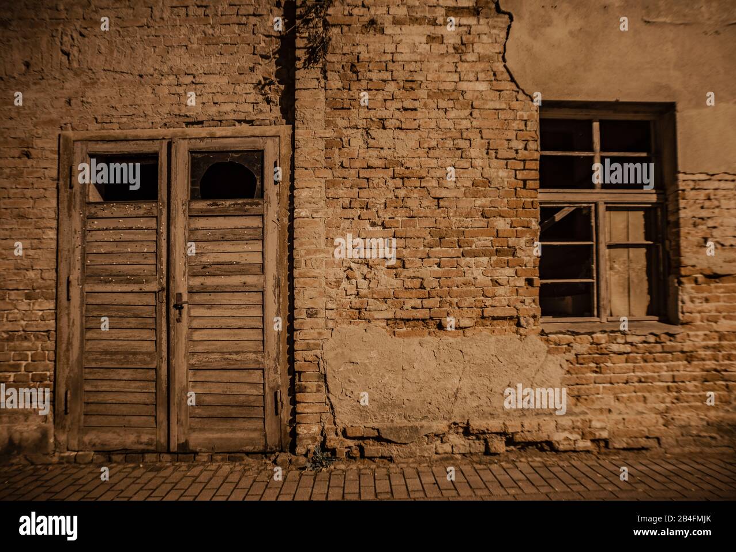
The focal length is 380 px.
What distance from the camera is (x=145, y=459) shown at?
11.3ft

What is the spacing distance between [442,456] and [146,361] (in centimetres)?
285

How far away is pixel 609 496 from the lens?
2862 millimetres

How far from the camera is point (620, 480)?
3065 mm

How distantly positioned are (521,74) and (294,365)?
133 inches

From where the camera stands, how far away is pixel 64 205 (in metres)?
3.56

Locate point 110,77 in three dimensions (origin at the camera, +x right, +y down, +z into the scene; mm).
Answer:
(-2459, -1900, 3600)

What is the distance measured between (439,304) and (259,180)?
6.65ft

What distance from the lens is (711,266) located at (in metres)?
3.59

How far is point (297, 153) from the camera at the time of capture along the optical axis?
3.43 m

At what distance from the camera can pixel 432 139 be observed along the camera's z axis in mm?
3467

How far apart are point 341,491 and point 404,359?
1165 mm

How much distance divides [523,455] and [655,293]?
6.84 feet

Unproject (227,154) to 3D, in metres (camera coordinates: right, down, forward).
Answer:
(-1.33, -1.15, 3.59)

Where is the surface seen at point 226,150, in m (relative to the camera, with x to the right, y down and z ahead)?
(-1.33, -1.18, 3.56)

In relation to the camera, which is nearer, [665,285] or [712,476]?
[712,476]

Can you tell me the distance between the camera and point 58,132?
142 inches

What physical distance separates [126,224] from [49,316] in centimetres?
112

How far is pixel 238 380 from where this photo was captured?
3.47 meters
